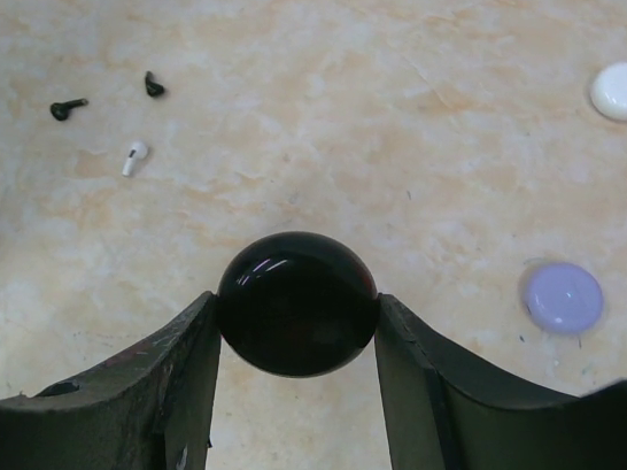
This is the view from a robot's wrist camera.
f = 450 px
Q1. Estimate depth: point (163, 8). Report lengths in centimeters. Format: JSON
A1. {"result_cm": 45.7}

Q2. Point (316, 179) is how far from the camera? Report lengths in centimeters. Format: JSON
A2. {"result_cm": 36.8}

Q3. Point (625, 376) — depth? Report lengths in centimeters. Format: JSON
A3. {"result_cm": 29.1}

Q4. I want to know how far point (271, 239) is from the camera. Report lengths in centimeters. Format: JSON
A4. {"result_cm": 13.1}

Q5. Point (279, 446) — depth? Report lengths in centimeters. Format: JSON
A5. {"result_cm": 29.9}

Q6. From where this photo was taken, how far away is point (221, 18)? Report lengths in centimeters. Format: JSON
A6. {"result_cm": 44.3}

Q7. What is the true 3D distance from point (221, 18) to point (625, 376)? Report lengths in centimeters. Format: JSON
A7. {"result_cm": 45.1}

